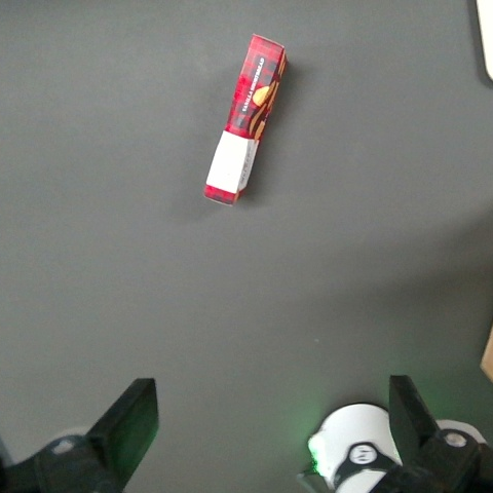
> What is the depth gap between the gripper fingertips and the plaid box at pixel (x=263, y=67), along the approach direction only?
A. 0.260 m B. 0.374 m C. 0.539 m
B
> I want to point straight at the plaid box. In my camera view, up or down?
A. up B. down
A
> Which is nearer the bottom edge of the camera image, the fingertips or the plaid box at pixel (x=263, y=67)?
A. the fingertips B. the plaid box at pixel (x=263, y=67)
A
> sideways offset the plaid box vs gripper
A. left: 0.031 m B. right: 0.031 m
A
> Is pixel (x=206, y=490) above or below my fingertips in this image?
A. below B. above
A
